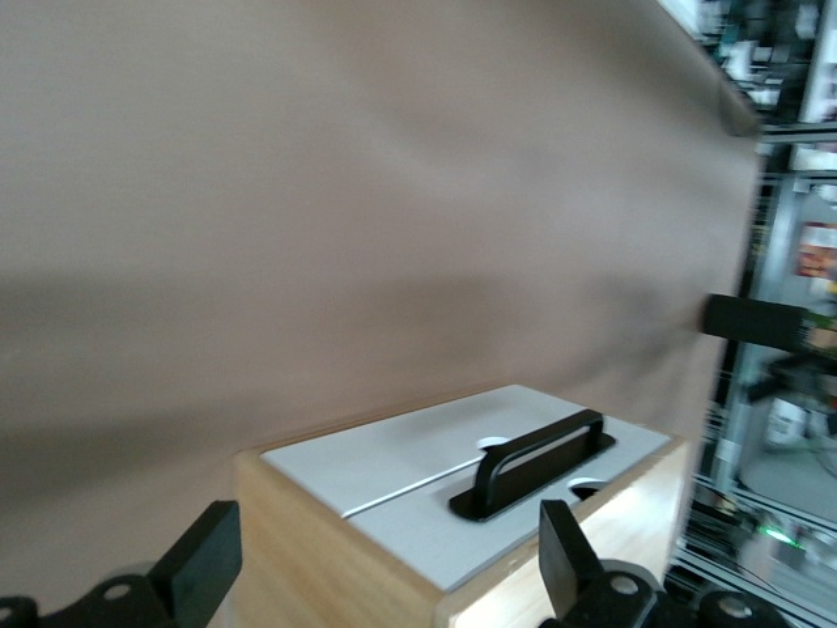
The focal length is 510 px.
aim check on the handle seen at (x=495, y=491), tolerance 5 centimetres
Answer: No.
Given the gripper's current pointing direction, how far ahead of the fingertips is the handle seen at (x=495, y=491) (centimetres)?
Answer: Close to 15.1 centimetres.
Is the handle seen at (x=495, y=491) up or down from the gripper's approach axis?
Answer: You'd move down.
